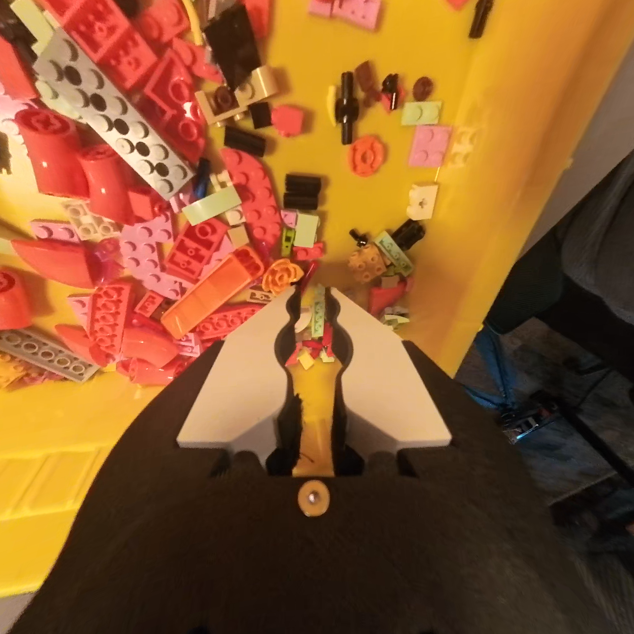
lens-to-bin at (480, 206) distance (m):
0.113
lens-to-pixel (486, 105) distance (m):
0.105
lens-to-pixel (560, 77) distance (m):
0.083
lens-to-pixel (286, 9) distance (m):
0.092
